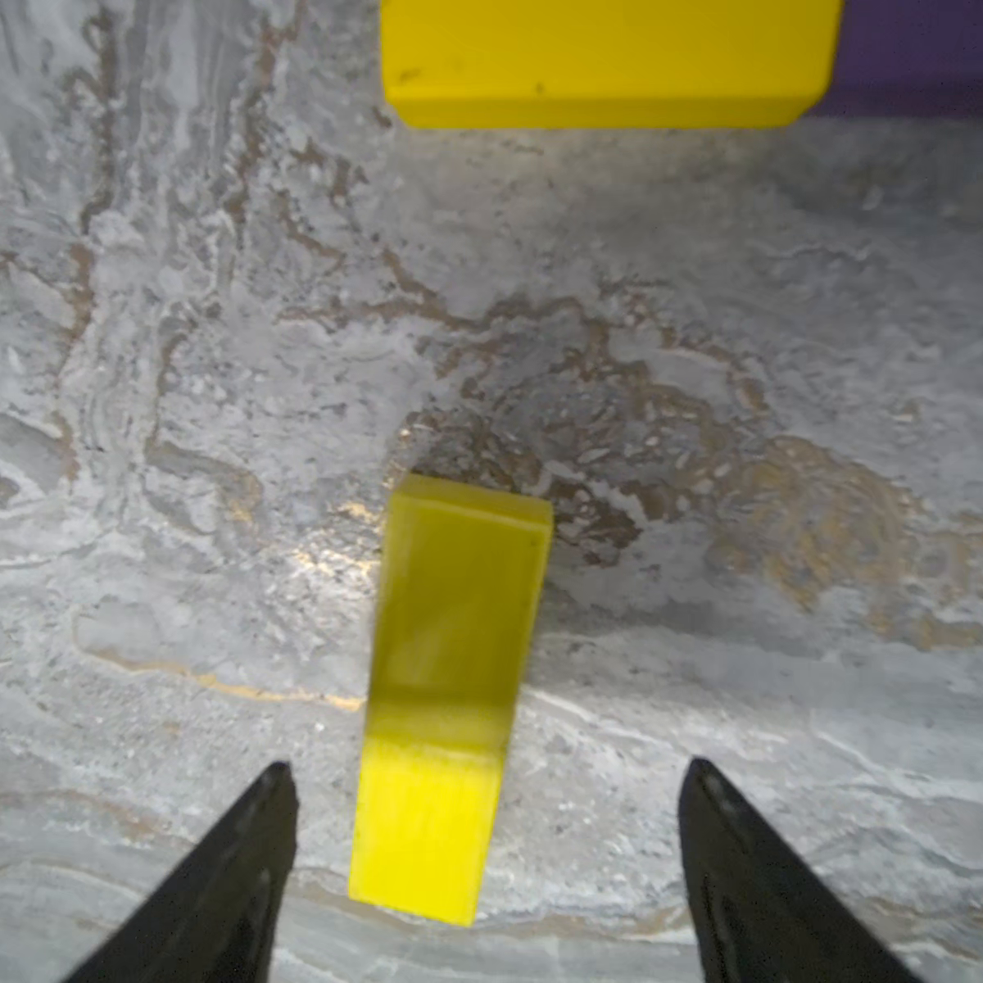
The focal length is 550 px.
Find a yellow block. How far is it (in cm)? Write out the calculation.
Position in the image: (465, 547)
Edge pixels: (370, 686), (514, 714)
Span in the image = √((514 − 370)² + (714 − 686)²) = 147 px
Physical span ≈ 2.8 cm
Distance from the camera = focal length × physical span ÷ span in the image = 550 × 2.8 ÷ 147 = 10.5 cm
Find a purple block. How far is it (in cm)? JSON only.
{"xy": [930, 56], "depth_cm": 7.2}
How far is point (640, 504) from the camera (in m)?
0.107
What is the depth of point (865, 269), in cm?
9.3
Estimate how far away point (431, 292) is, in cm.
10.1
